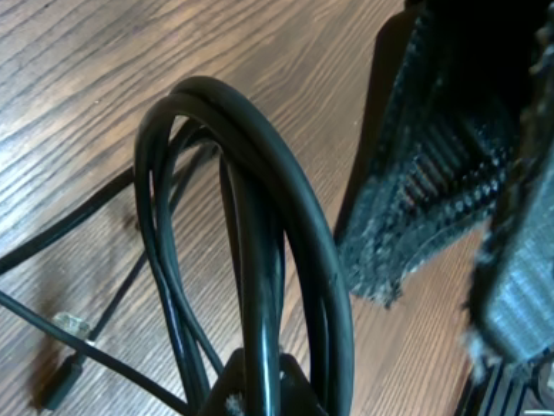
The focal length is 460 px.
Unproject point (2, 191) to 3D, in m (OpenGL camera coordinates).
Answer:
(-0.123, 0.007, -0.204)

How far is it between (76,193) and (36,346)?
0.238ft

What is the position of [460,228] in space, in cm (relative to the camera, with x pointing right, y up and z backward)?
(5.2, -0.6, -13.3)

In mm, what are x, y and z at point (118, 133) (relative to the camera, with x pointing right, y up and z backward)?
(-82, 39, -240)

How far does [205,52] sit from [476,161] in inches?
7.58

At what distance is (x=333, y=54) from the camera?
348 millimetres

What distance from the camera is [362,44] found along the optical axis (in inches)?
14.55

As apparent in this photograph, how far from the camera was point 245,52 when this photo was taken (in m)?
0.30

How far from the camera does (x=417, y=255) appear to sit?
0.13 metres

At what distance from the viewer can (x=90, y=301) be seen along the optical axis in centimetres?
22.0

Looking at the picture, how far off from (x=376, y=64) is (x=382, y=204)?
41 millimetres

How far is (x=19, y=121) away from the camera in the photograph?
21.2 centimetres

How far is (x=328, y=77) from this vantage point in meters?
0.34

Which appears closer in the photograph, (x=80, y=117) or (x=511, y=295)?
(x=511, y=295)

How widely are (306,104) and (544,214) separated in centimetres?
26.3

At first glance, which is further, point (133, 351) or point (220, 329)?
point (220, 329)

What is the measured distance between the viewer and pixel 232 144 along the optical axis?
8.0 cm

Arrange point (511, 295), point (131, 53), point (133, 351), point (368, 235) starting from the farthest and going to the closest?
point (131, 53) → point (133, 351) → point (368, 235) → point (511, 295)

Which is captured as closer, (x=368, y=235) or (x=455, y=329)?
(x=368, y=235)

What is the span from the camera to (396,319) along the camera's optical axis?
13.72 inches

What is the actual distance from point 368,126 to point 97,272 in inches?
6.28

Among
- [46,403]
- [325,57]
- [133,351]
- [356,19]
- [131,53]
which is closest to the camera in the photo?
[46,403]

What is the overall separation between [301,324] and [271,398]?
0.753ft
